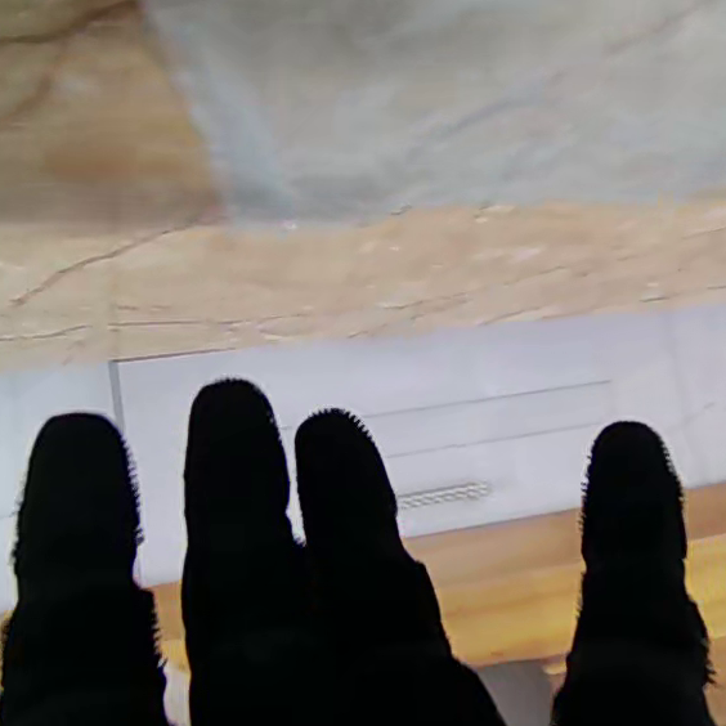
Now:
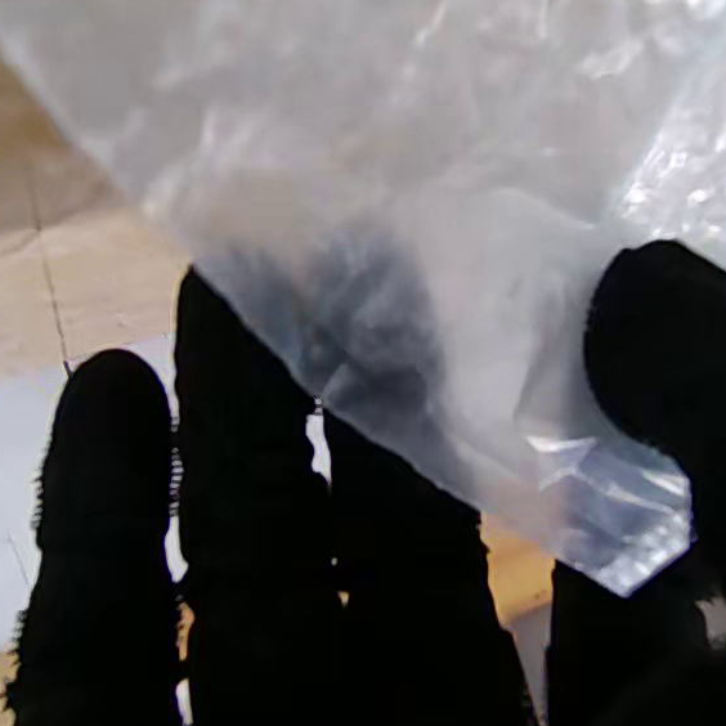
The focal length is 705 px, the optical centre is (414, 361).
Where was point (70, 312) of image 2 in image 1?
[132, 316]
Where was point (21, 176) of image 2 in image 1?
[139, 200]
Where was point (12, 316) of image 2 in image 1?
[87, 311]
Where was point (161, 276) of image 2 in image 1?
[217, 300]
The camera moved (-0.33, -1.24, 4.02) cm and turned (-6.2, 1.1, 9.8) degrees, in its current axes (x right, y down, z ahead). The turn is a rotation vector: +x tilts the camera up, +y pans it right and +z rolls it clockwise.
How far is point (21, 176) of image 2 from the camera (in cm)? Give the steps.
In image 1: (139, 200)
Lens distortion: small
Corrected for the turn = (139, 200) rotated by (6.2, -1.1, -9.8) degrees = (84, 169)
Parallax in x = 84 - 21 = 63 px
Pixels from centre = 84 - 414 = -330 px
Depth = (focal length * move right - pixels from centre * move ahead) / parallax = (705 * (-0.33) - (-330) * 4.02) / 63 = (-232.65 - (-1326.6)) / 63 = 1093.95 / 63 = 17.4 cm
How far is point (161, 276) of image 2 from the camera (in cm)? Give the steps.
In image 1: (217, 300)
Lens distortion: small
Corrected for the turn = (217, 300) rotated by (6.2, -1.1, -9.8) degrees = (186, 258)
Parallax in x = 186 - 161 = 25 px
Pixels from centre = 186 - 414 = -228 px
Depth = (focal length * move right - pixels from centre * move ahead) / parallax = (705 * (-0.33) - (-228) * 4.02) / 25 = (-232.65 - (-916.56)) / 25 = 683.91 / 25 = 27.4 cm
